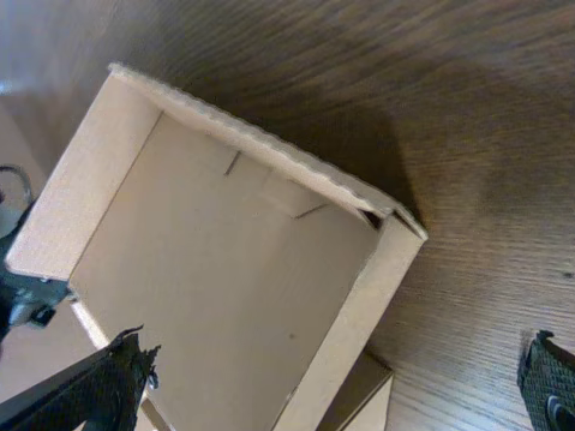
**Question:** What is the distance between the camera and the box at (216, 241)?
**Answer:** ~20.0cm

